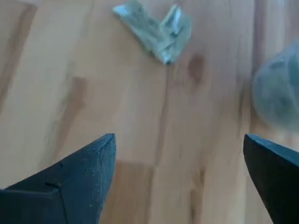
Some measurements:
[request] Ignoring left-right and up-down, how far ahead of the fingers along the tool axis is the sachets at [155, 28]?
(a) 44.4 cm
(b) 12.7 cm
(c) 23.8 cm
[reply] (b)
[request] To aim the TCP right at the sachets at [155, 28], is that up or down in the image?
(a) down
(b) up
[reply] (b)
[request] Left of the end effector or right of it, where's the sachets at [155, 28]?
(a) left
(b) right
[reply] (a)
